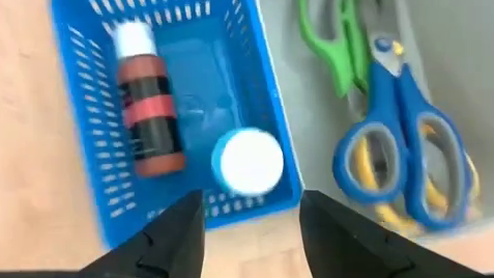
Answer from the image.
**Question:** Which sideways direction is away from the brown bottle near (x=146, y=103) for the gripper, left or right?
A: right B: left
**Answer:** A

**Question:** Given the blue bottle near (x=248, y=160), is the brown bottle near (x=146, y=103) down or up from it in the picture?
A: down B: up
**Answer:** B

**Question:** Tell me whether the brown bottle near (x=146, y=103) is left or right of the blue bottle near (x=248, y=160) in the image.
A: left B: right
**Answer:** A

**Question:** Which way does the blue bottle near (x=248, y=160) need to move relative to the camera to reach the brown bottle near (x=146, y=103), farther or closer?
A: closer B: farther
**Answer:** B

